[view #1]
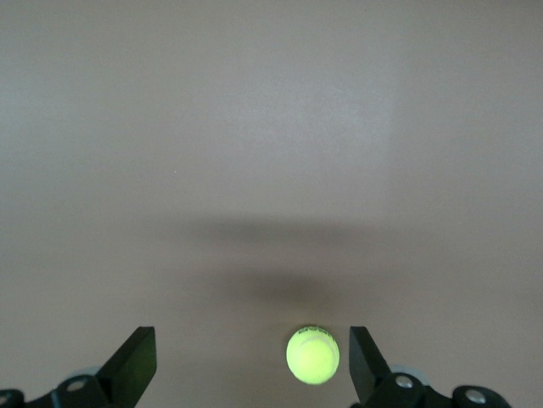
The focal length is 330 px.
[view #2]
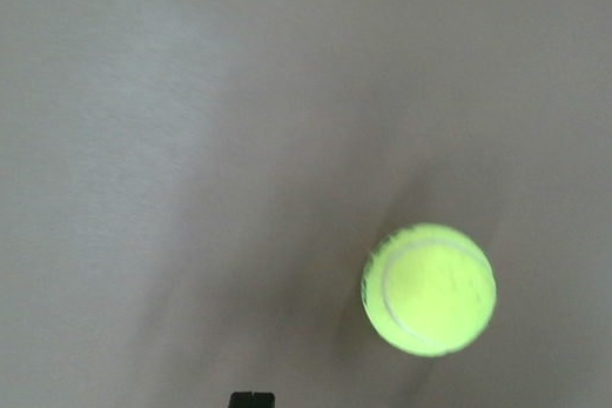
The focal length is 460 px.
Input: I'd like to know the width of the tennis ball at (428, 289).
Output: ~6.2cm.
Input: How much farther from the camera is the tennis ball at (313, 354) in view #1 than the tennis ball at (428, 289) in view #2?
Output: 18.3cm.
